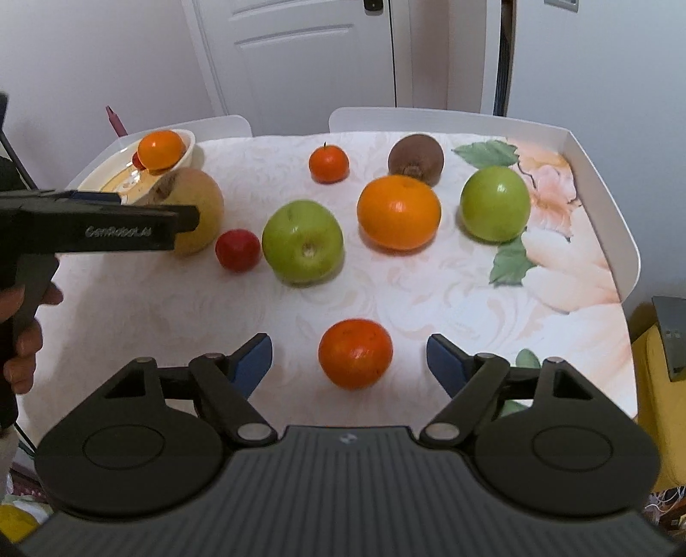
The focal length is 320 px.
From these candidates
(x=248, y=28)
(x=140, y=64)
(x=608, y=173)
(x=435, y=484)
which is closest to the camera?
(x=435, y=484)

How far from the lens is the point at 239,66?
1075 millimetres

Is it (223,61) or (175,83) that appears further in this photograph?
(223,61)

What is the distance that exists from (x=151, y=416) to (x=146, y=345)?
0.17 metres

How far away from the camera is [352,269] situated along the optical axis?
0.22 metres

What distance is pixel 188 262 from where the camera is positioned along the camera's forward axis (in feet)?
0.79

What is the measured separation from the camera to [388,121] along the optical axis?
31.7 cm

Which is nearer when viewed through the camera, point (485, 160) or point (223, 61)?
point (485, 160)

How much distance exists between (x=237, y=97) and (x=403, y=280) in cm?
133.6

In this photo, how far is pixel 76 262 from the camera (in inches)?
10.52

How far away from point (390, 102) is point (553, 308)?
113.3 cm

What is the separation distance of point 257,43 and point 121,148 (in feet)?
2.92

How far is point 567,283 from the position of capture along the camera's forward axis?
0.19m

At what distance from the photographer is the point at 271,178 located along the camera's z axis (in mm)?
307

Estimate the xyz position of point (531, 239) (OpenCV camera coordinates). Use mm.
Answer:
(143, -20, 218)

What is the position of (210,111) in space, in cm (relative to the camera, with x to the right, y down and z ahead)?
(-61.8, -69.7, 122.7)

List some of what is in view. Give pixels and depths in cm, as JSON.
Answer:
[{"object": "kiwi", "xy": [414, 159], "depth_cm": 25.1}, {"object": "small orange mandarin", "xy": [355, 352], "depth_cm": 14.7}, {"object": "red cherry tomato", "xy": [237, 248], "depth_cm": 21.6}, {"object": "green apple", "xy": [302, 240], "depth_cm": 18.7}]

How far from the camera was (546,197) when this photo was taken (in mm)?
249
